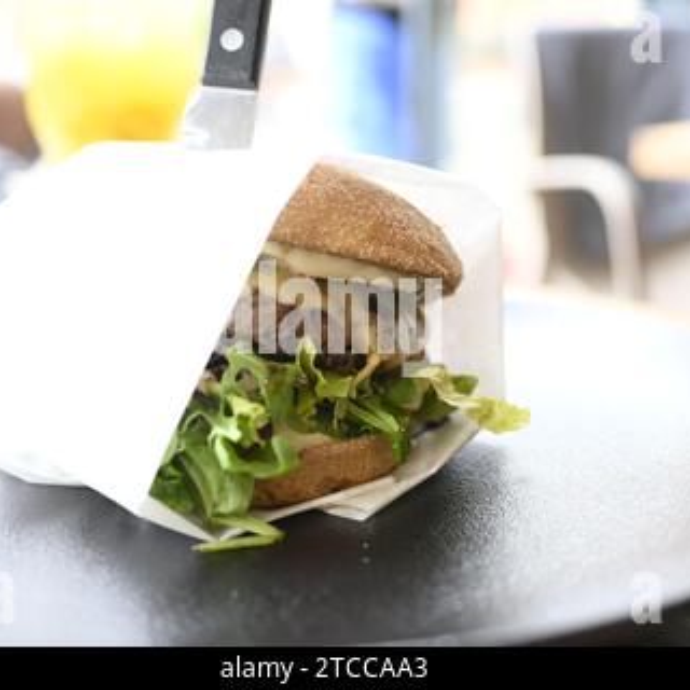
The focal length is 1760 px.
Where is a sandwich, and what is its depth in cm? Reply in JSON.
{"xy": [324, 363], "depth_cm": 55.7}
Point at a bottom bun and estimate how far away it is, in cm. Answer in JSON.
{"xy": [328, 471], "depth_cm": 53.0}
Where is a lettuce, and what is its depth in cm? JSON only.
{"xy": [302, 406], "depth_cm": 53.6}
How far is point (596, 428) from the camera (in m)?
0.582
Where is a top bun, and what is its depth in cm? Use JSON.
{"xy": [365, 227], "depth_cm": 53.1}
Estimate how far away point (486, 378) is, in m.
0.610
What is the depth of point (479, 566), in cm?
47.5
